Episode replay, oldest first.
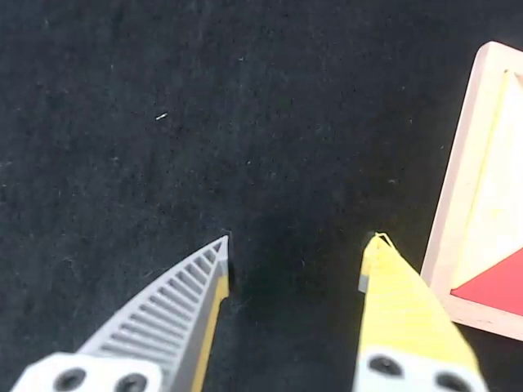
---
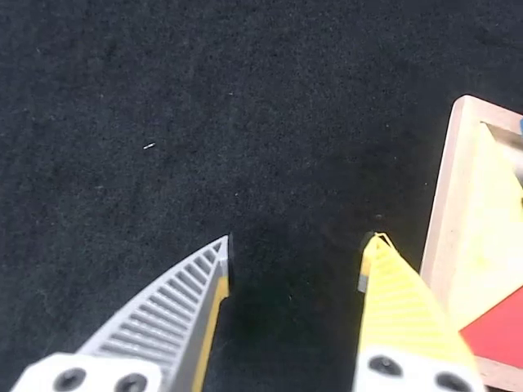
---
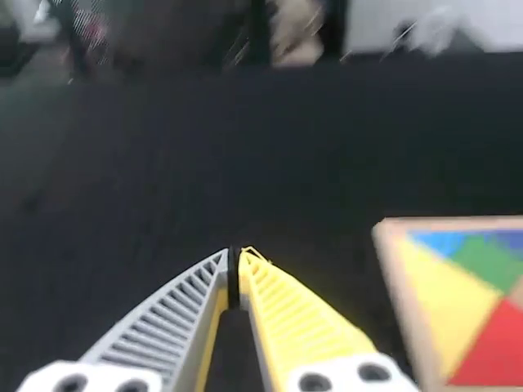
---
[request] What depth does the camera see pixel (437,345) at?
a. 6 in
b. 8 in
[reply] b. 8 in
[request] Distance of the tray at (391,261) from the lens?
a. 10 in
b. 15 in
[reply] a. 10 in
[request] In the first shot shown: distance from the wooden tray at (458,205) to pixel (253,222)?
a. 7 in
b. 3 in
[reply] b. 3 in
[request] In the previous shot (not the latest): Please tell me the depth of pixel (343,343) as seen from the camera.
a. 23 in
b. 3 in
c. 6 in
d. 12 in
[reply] c. 6 in
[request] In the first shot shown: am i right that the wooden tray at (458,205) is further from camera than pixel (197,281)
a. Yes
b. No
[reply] a. Yes
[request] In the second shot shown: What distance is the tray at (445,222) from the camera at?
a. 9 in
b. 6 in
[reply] b. 6 in
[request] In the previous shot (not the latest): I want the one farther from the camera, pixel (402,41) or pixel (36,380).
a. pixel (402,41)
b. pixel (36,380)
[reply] a. pixel (402,41)
